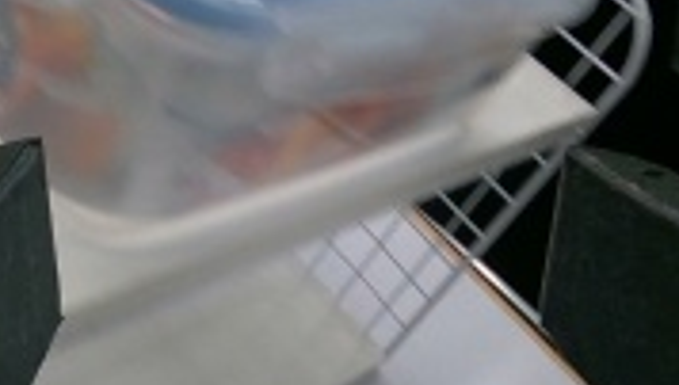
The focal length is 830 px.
Query: How much distance lies between the surface at (406, 356) and the surface at (448, 375), point to point? Answer in a sentence.
Result: The surface at (406, 356) and the surface at (448, 375) sit about 3.1 cm from each other.
Query: closest to cam between the surface at (9, 226) and the surface at (257, 131)? Answer in a sentence.
Result: In the comparison between the surface at (9, 226) and the surface at (257, 131), the closer to the camera is the surface at (9, 226).
Query: What's the camera's distance to the surface at (474, 329)? Answer in a sentence.
Result: The camera depth at the surface at (474, 329) is 57.0 cm.
